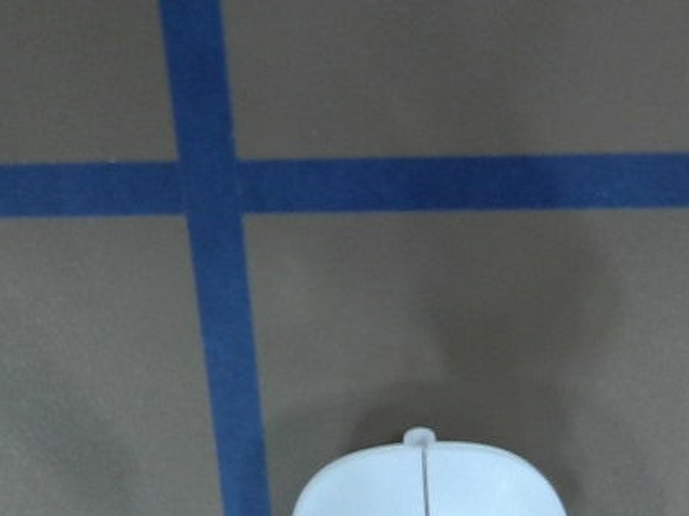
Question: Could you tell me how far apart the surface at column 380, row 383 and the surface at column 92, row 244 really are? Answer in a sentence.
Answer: Taking depth into account, the surface at column 380, row 383 and the surface at column 92, row 244 are 5.9 centimeters apart.

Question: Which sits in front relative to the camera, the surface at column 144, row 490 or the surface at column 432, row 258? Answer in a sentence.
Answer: Between the surface at column 144, row 490 and the surface at column 432, row 258, the one more in the foreground is the surface at column 432, row 258.

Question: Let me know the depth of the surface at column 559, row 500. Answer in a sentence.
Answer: The surface at column 559, row 500 has a depth from the camera of 14.2 centimeters.

